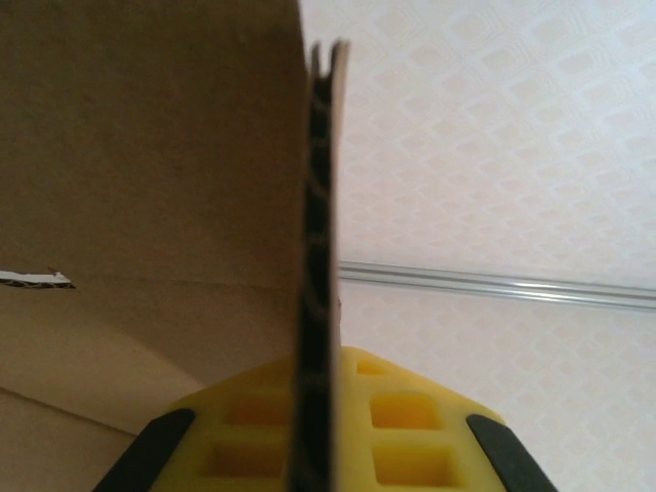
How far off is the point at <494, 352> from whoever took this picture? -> 751 mm
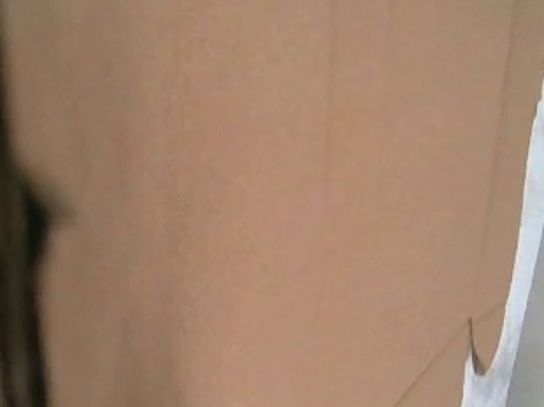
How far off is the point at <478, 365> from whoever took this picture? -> 501 mm
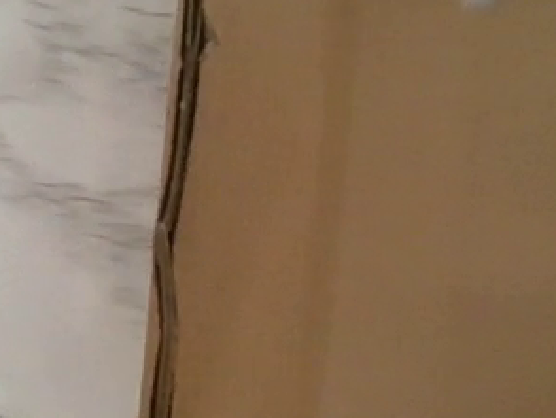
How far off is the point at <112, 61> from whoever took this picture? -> 251 mm
